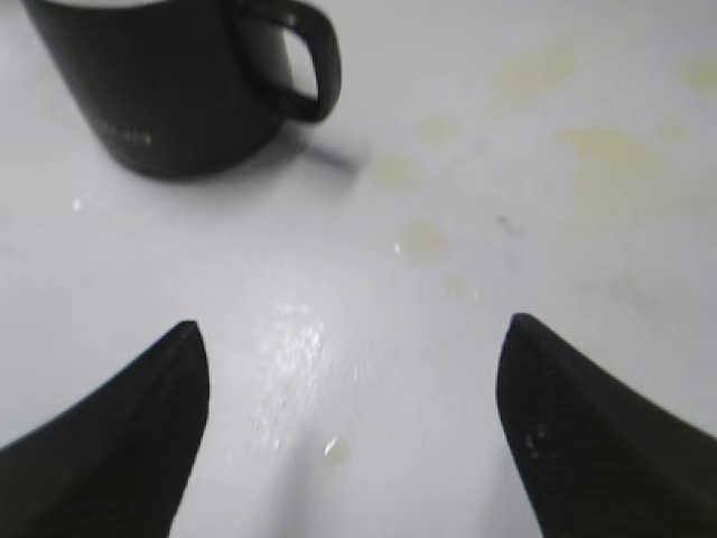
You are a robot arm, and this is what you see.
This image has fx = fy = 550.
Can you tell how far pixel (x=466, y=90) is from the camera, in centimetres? 26.3 centimetres
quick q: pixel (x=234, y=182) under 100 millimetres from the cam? no
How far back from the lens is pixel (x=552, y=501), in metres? 0.096 metres
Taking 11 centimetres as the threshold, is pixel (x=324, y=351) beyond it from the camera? yes
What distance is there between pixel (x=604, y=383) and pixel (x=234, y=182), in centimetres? 18.1 centimetres
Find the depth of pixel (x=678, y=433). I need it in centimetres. 7.7 centimetres
